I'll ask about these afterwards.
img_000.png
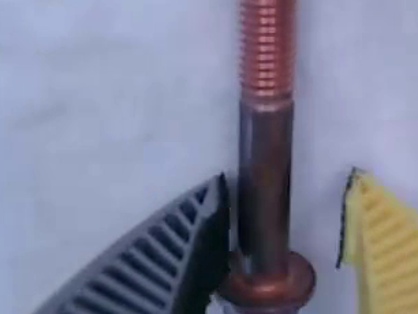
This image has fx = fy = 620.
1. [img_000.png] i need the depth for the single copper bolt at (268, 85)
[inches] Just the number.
4.3
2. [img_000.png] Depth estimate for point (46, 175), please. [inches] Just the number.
4.8
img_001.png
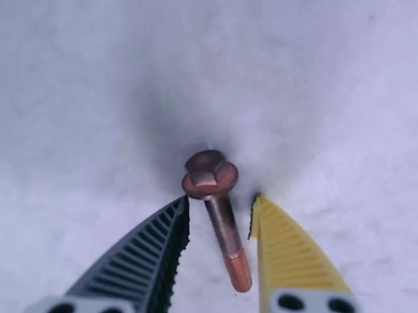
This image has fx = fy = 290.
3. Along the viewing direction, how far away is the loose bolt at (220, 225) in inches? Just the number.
4.5
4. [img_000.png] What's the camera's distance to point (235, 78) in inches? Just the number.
4.5
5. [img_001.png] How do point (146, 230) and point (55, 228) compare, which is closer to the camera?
point (146, 230)
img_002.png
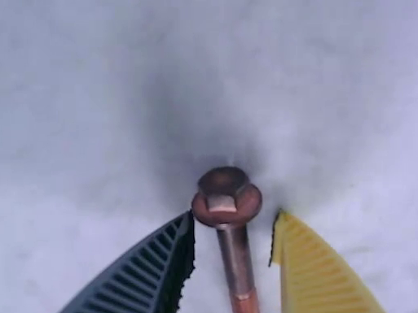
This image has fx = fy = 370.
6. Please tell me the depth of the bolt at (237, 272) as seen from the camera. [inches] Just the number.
4.7
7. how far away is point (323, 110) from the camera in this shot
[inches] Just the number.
4.1
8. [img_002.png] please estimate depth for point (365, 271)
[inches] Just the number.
4.9
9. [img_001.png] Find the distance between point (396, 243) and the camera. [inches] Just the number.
4.9
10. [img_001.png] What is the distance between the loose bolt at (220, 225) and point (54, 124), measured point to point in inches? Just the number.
2.9
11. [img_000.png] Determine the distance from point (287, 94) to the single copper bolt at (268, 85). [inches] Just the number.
0.2
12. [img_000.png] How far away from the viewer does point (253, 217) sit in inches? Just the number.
4.6
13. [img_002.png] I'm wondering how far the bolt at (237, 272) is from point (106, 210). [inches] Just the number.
1.9
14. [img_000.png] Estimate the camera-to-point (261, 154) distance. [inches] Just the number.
4.4
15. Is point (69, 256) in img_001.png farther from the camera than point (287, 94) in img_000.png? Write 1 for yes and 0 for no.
1
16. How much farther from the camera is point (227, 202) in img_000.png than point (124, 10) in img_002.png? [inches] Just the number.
0.9
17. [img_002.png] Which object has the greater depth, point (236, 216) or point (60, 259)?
point (60, 259)
